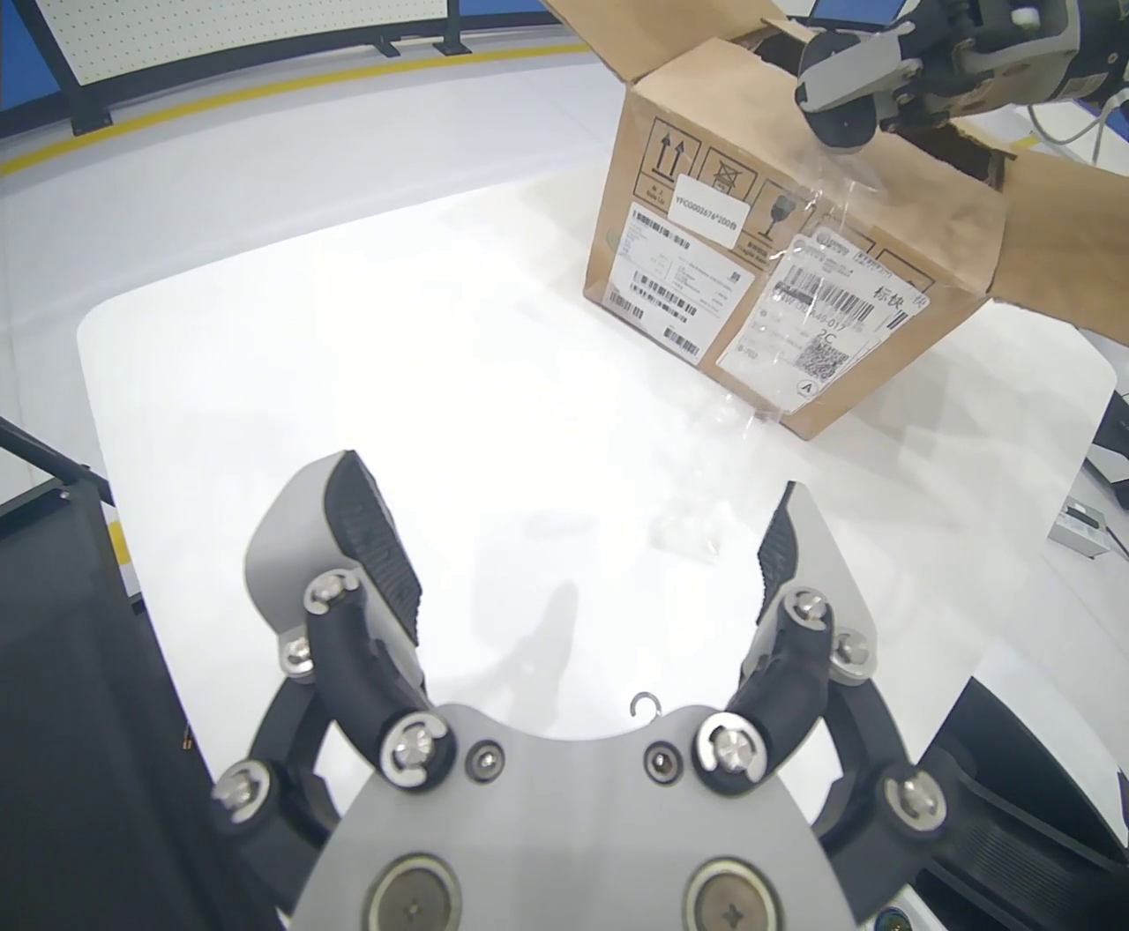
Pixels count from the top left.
Input: Quick check: width of the white label @ column 672, row 286, in centimeters? Digits only.
Output: 9.8
Input: Please determine how far apart the white label @ column 672, row 286 and the box @ column 727, row 218 are. I need it in centimeters. Digits only.
Output: 6.5
Input: Which is closer to where the photo was taken from, the white label @ column 672, row 286 or the box @ column 727, row 218?
Output: box
